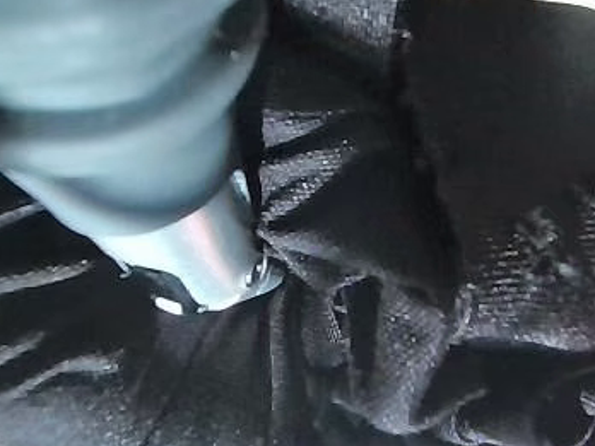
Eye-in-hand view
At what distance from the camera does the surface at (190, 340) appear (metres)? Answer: 0.097
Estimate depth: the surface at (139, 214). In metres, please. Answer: 0.062
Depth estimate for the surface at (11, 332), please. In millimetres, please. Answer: 82
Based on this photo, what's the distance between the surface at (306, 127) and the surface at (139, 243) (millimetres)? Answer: 25
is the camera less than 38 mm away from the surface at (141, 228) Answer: No.
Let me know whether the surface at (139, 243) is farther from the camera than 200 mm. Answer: No.
